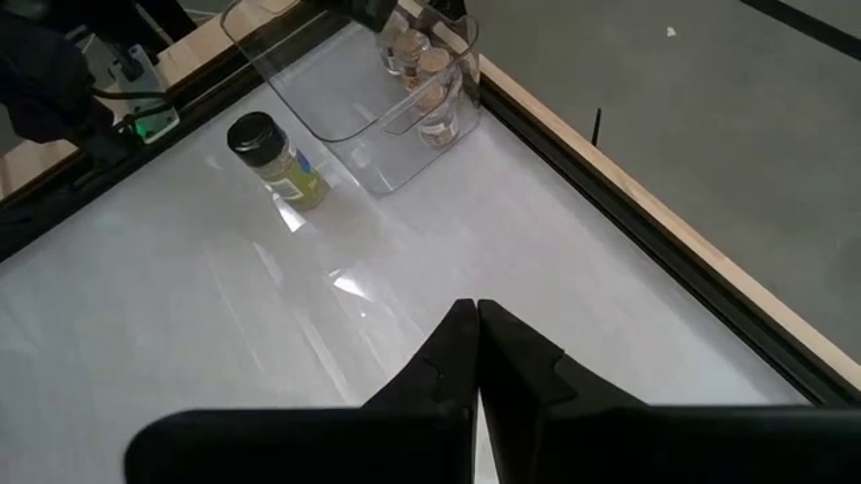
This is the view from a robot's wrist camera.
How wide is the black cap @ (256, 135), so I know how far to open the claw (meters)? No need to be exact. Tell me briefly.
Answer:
The width across the black cap @ (256, 135) works out to 0.04 meters.
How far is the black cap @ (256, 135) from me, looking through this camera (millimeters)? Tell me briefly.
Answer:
From the viewpoint of this photo, the black cap @ (256, 135) is 366 millimeters away.
